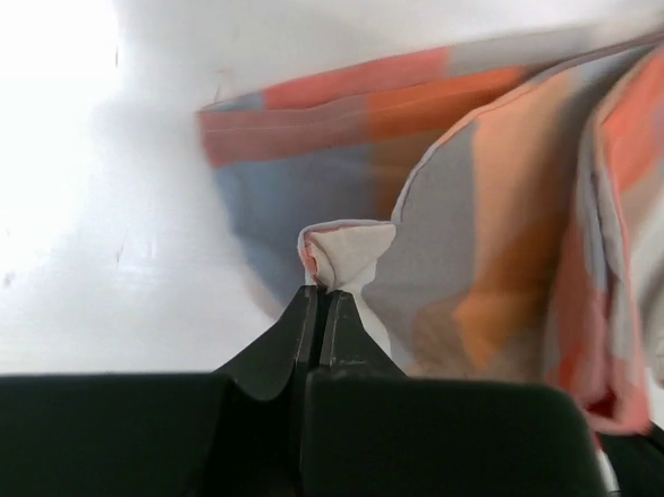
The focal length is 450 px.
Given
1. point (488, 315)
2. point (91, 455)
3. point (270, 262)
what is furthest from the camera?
point (488, 315)

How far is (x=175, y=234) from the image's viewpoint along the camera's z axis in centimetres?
23.5

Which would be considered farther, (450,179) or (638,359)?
(450,179)

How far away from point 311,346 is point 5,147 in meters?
0.18

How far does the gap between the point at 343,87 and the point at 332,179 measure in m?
0.05

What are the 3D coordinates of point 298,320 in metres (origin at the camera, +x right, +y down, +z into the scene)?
(-0.008, 0.018, 0.111)

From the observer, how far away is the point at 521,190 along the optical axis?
0.28 metres

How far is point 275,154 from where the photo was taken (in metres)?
0.23

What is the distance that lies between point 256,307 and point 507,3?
0.743 feet

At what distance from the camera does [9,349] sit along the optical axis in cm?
23.4

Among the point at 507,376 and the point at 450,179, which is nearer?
the point at 450,179

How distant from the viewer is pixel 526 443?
0.03m

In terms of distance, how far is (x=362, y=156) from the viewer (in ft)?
0.81

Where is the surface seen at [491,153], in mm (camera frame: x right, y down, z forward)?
(96, -58, 267)

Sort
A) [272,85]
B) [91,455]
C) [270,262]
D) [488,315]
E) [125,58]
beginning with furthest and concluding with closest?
[488,315]
[270,262]
[272,85]
[125,58]
[91,455]

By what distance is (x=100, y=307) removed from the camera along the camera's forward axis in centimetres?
23.9

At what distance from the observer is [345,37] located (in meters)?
0.22

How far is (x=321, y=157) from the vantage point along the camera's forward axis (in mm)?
241

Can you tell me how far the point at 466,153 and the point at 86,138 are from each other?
0.20 meters

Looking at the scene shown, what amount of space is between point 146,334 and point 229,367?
190 millimetres

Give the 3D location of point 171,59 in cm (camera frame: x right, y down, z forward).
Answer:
(-7.2, -8.5, 20.1)

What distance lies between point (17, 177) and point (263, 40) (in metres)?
0.13

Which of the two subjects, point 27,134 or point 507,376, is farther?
point 507,376
